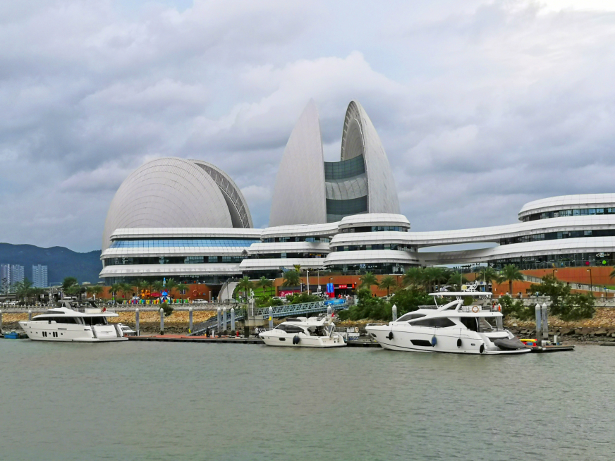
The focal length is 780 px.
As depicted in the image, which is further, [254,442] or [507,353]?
[507,353]

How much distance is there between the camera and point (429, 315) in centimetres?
6634

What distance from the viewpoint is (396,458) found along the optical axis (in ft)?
106

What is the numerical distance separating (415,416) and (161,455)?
1364cm

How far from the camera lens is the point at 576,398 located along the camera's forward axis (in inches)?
1740

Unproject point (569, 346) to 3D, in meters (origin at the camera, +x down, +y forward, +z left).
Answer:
(9.93, 66.71, -22.41)

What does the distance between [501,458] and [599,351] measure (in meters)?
37.6

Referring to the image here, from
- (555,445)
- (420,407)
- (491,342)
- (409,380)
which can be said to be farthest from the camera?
(491,342)

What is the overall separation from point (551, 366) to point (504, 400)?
14.1 metres

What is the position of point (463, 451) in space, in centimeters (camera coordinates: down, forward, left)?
(942, 3316, -665)

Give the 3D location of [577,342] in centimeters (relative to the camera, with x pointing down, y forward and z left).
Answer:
(1059, 7335, -2536)

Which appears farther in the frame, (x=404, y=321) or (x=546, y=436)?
(x=404, y=321)

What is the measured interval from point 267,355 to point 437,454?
38763 millimetres

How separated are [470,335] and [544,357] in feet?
19.8

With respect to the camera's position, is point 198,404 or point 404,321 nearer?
point 198,404

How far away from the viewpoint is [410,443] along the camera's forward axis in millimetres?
34959

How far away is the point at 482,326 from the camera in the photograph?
213 ft

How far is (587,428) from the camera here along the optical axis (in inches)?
1451

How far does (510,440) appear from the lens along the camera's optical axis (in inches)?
1376

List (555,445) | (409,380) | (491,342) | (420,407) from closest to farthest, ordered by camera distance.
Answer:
(555,445), (420,407), (409,380), (491,342)

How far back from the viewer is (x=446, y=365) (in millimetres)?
58020

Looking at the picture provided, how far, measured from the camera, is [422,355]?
211 feet

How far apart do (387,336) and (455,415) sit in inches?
1090
